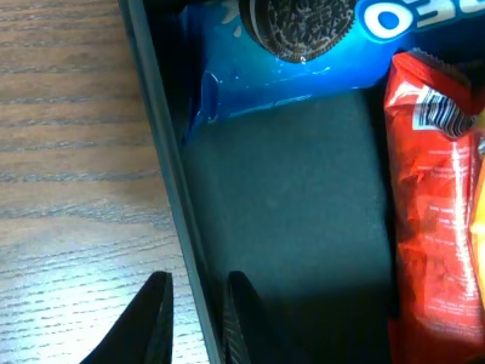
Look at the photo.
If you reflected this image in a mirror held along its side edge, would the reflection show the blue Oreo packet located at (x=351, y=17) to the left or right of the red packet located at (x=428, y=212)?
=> right
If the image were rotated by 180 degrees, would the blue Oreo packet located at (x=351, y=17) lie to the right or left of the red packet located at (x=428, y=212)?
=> right
